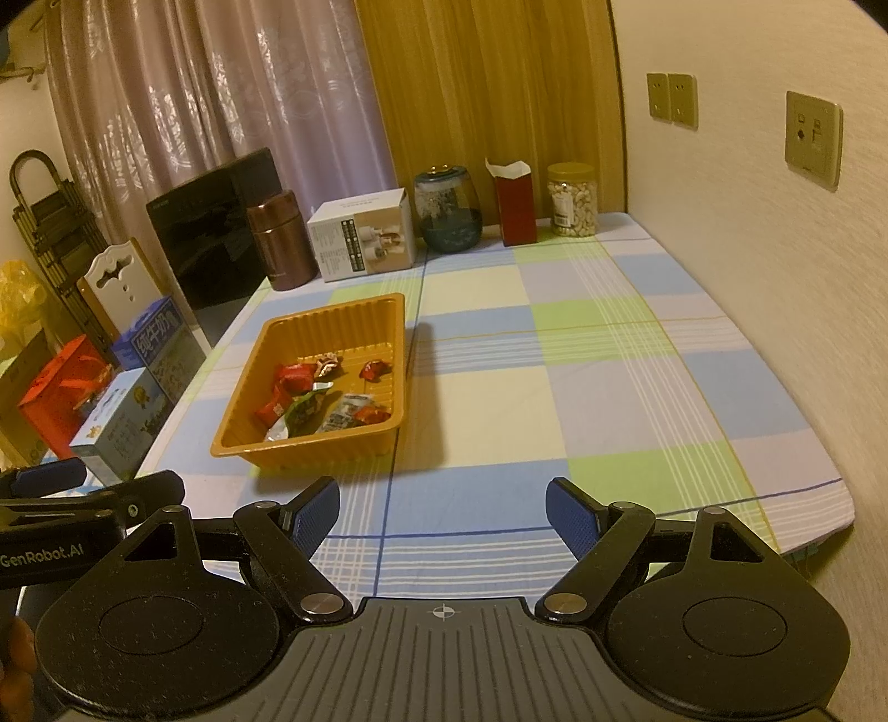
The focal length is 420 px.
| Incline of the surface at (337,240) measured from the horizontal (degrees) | 88 |
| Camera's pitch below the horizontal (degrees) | 37 |
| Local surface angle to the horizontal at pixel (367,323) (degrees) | 76 |
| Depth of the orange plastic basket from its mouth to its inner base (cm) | 6 |
